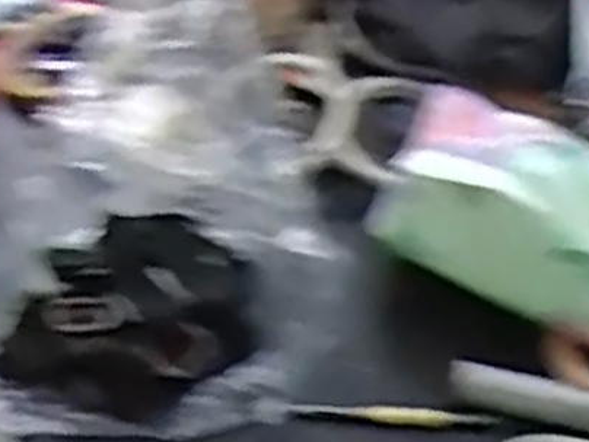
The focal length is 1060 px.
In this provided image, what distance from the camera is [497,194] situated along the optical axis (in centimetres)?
50.4

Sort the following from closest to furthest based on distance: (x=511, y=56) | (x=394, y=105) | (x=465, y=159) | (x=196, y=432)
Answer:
(x=196, y=432)
(x=465, y=159)
(x=511, y=56)
(x=394, y=105)

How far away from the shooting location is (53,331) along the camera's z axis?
489mm

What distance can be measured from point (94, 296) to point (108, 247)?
0.115 feet

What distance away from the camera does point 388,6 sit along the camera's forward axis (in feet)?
2.397

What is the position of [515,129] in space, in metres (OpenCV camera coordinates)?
(0.115, -0.048, 0.545)

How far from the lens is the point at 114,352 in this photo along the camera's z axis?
0.487 metres

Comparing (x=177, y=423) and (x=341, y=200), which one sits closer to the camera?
(x=177, y=423)

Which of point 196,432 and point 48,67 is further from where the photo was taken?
point 48,67

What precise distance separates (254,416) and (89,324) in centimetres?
9.9

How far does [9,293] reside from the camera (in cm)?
51.3

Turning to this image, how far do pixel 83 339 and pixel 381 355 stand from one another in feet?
0.742

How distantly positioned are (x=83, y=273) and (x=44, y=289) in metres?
0.021

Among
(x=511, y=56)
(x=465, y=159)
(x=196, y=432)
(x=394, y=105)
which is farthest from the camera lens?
(x=394, y=105)

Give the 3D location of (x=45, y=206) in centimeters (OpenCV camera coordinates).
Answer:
(-11.8, -0.7, 50.9)

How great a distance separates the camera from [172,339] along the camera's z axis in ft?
1.642

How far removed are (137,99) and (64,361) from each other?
0.730ft

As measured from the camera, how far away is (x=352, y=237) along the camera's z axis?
25.34 inches

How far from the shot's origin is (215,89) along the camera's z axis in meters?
0.658

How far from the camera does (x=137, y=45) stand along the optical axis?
1.796 feet

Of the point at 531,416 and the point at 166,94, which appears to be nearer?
the point at 531,416

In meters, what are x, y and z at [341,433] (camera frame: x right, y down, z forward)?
(0.022, 0.096, 0.481)

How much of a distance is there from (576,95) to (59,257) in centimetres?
29.5
